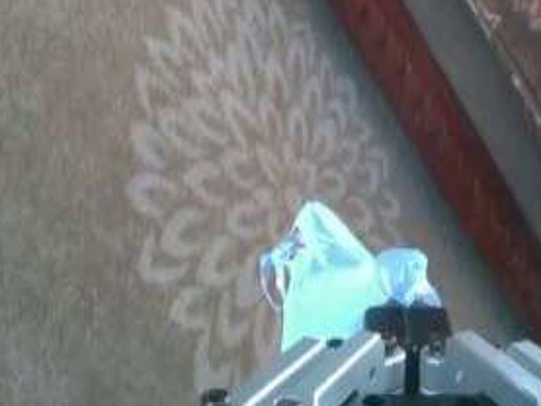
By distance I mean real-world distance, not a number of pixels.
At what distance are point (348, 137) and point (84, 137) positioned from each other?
390 mm

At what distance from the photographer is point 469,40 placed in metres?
0.765

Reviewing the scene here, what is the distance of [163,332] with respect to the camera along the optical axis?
0.626 m

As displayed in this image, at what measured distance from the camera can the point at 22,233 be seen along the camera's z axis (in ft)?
1.860

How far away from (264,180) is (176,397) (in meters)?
0.222

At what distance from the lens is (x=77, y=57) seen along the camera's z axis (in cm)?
64.4

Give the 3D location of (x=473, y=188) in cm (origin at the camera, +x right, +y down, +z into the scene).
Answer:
(28.0, -1.4, 84.6)

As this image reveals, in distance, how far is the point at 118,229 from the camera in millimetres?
624

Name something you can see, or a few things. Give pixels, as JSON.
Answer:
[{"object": "bag", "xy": [325, 266]}]

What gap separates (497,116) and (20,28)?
555 millimetres

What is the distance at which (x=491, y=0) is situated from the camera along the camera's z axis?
64.8cm

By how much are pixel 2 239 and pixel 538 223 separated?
0.653 m

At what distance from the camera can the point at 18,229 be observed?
1.858 feet

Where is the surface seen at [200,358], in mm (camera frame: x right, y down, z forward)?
(-63, 110, 645)

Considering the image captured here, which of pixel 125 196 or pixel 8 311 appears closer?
pixel 8 311

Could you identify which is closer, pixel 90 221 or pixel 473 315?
pixel 90 221

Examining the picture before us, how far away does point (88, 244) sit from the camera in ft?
1.974

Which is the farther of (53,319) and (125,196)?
(125,196)
